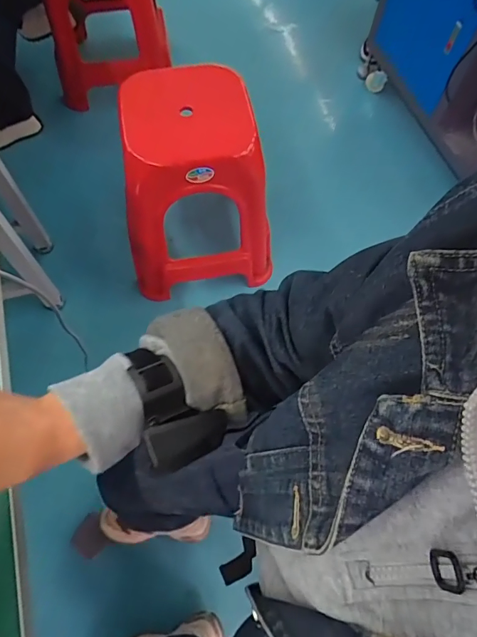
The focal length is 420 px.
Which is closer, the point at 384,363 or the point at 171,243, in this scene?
the point at 384,363

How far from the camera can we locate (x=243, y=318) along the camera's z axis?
0.356 m

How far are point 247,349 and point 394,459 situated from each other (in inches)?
6.87

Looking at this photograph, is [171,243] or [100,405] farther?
[171,243]

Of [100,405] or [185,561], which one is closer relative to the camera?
[100,405]

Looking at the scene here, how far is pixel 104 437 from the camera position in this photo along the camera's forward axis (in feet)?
0.998

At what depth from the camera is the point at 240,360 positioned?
13.79 inches

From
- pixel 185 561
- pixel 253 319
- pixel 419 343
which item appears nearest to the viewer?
pixel 419 343

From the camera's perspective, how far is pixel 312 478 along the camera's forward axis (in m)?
0.247

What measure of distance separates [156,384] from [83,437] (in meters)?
0.062

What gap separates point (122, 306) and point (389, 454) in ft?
4.563

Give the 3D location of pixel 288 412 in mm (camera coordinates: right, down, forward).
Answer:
(32, 59, 267)

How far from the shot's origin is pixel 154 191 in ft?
3.173

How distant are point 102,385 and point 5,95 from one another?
5.099 feet

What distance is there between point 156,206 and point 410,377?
90.0 centimetres

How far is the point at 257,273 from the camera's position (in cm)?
127.9

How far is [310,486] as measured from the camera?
9.72 inches

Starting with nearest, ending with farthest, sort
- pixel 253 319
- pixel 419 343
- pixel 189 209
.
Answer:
pixel 419 343
pixel 253 319
pixel 189 209

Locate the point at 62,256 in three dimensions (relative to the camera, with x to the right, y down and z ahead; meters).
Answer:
(-0.567, -0.200, 1.366)

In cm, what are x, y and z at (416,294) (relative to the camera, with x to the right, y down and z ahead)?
(8.9, -1.2, 21.1)

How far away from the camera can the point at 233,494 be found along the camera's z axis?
0.555 metres

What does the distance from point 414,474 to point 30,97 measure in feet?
5.680

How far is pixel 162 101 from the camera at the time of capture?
959mm
